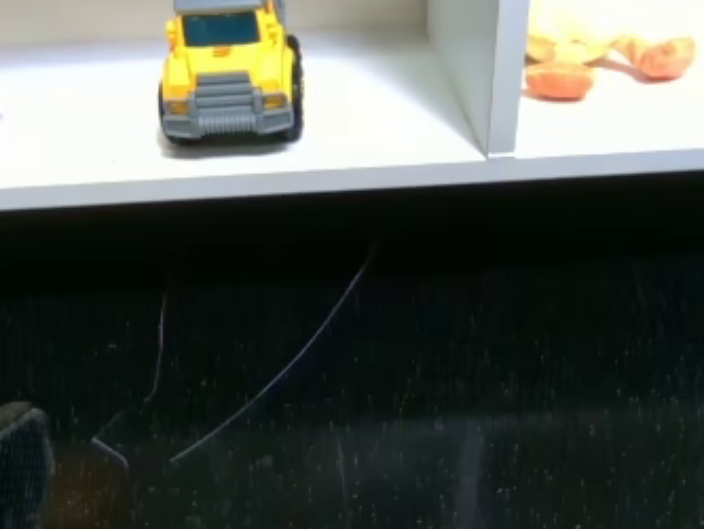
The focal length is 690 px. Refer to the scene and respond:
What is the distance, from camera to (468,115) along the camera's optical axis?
1.079ft

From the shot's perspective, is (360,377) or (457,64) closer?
(360,377)

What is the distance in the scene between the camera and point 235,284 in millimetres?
389

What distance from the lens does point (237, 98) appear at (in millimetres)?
283

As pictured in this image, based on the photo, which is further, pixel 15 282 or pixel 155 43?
pixel 155 43

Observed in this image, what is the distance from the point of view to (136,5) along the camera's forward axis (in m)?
0.436

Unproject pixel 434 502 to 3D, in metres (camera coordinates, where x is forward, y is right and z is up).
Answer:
(0.270, 0.032, -0.093)

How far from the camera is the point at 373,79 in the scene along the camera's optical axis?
0.379 m

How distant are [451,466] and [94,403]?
0.538 ft

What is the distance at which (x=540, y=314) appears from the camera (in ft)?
1.196

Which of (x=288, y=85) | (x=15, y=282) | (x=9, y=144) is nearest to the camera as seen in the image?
(x=288, y=85)

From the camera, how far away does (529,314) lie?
1.196 ft

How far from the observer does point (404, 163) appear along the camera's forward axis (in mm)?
299

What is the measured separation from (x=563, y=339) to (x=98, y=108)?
26.7cm

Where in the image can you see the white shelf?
[305,151]

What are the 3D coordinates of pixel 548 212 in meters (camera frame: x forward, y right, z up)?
(0.440, 0.125, 0.033)

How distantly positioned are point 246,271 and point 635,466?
8.86 inches

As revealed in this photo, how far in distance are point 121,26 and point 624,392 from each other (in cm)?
37.2
